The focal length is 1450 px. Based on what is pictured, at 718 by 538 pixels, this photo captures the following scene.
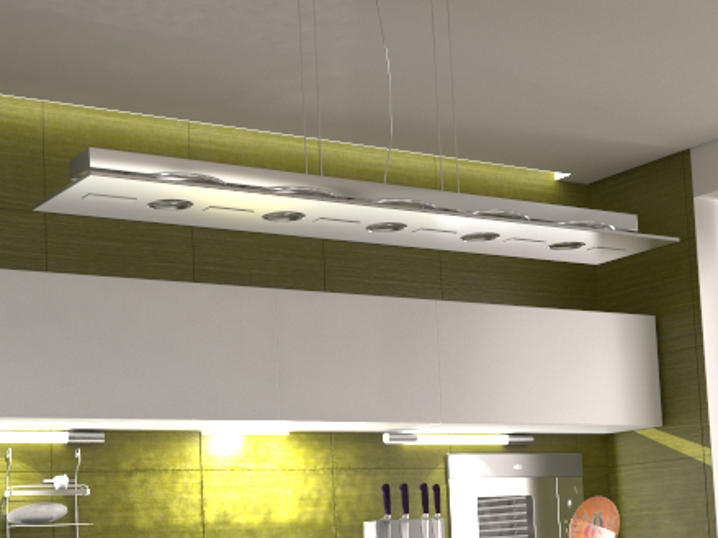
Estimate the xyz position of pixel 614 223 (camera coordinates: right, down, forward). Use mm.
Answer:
(687, -121, 3925)

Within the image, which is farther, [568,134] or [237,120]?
[568,134]

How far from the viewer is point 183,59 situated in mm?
4357

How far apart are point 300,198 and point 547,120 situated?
205 centimetres

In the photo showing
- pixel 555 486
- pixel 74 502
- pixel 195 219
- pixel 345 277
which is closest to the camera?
pixel 195 219

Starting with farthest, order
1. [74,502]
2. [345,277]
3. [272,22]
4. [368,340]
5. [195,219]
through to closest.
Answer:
[345,277]
[368,340]
[74,502]
[272,22]
[195,219]

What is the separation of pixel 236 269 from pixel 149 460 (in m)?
0.75

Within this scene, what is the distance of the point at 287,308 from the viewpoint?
4719 mm

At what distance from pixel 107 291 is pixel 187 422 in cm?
49

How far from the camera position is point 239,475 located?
16.0 ft

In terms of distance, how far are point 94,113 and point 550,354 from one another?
6.00ft

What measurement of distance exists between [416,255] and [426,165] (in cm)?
36

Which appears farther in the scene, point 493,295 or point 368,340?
point 493,295

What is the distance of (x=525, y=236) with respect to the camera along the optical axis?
3750 mm

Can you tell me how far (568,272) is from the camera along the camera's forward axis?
588cm

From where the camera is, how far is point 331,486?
507cm

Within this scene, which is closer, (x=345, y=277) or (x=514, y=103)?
(x=514, y=103)

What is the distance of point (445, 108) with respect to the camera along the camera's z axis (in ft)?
16.2

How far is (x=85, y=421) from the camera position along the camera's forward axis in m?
4.34

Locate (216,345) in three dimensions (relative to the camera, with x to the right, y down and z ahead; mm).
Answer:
(-446, 242, 4554)

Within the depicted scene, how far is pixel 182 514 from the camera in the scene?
474 cm

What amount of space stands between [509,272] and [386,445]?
0.93m

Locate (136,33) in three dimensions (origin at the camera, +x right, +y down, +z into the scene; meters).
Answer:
(-0.62, -0.65, 4.13)
